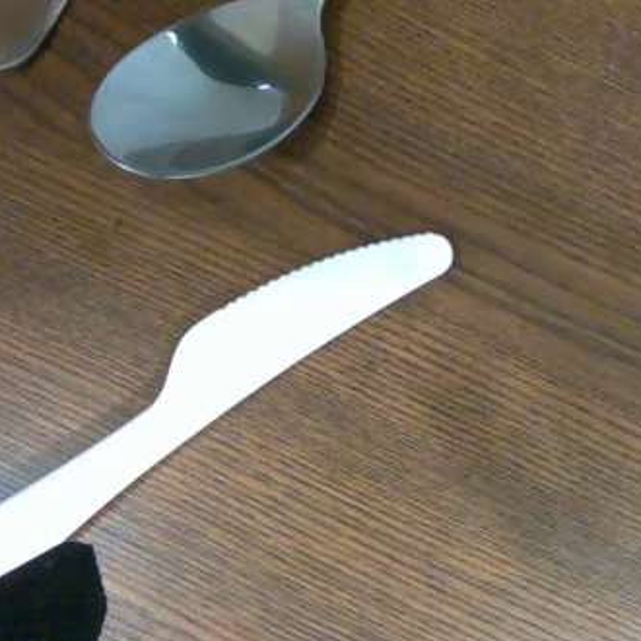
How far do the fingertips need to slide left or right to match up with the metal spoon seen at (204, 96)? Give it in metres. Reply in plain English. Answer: Lining my fingers up with the metal spoon seen at (204, 96) takes a sideways move of 0.050 metres left.
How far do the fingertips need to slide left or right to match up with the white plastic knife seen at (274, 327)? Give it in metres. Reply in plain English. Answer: Lining my fingers up with the white plastic knife seen at (274, 327) takes a sideways move of 0.032 metres left.
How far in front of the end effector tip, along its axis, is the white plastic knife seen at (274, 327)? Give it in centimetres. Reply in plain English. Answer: Ignoring sideways offset, the white plastic knife seen at (274, 327) is ahead of the fingertips along the approach axis by 7.6 centimetres.
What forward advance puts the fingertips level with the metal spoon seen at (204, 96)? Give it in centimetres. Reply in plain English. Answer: Depth-wise, along the approach, the metal spoon seen at (204, 96) lies in front of the fingers by 10.2 centimetres.
